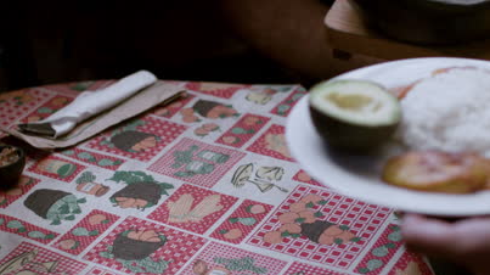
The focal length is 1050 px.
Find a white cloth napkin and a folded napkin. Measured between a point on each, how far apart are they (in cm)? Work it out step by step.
White cloth napkin: at (90, 105), depth ~ 147.4 cm
Folded napkin: at (99, 112), depth ~ 148.3 cm
Offset across the image ~ 1.5 cm
Depth offset = 148.3 - 147.4 = 0.9 cm
Total distance = sqrt(offset across the image**2 + depth offset**2) = sqrt(1.5**2 + 0.9**2) = 1.7 cm
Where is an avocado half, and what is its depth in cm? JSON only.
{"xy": [354, 113], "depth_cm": 104.3}
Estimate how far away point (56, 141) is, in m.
1.424
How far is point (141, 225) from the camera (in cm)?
124.7
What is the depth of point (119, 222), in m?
1.257
